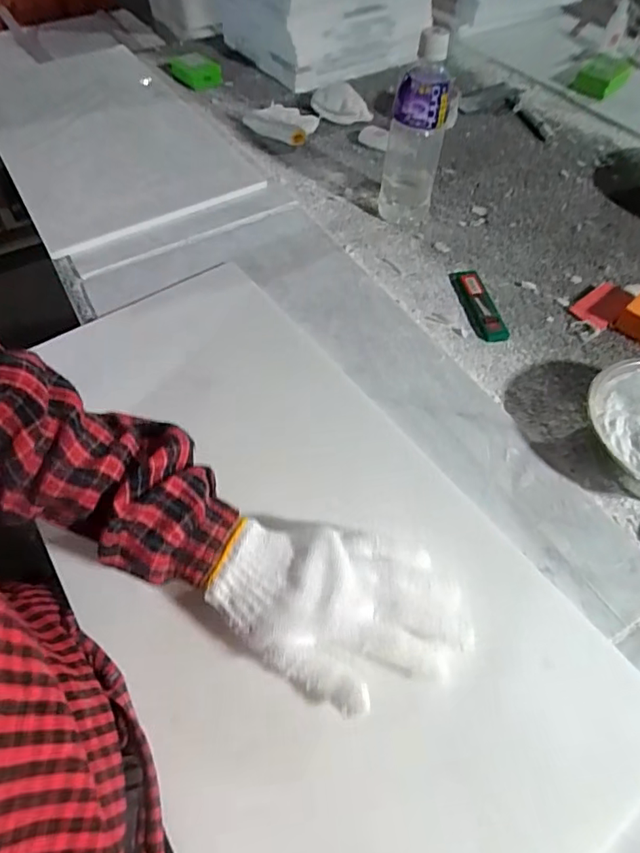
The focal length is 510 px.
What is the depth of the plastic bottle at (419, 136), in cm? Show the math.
Edge pixels: (436, 26), (400, 223)
Actual size: about 23.8 cm
Size in pixels = sqrt((436 - 400)^2 + (223 - 26)^2) = 200 px
Depth = focal length * actual size / size in pixels = 510 * 23.8 / 200 = 60.7 cm
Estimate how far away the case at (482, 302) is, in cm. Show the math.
Edge pixels: (459, 271), (497, 342)
Actual size: about 9.2 cm
Size in pixels = sqrt((497 - 459)^2 + (342 - 271)^2) = 81 px
Depth = focal length * actual size / size in pixels = 510 * 9.2 / 81 = 57.9 cm
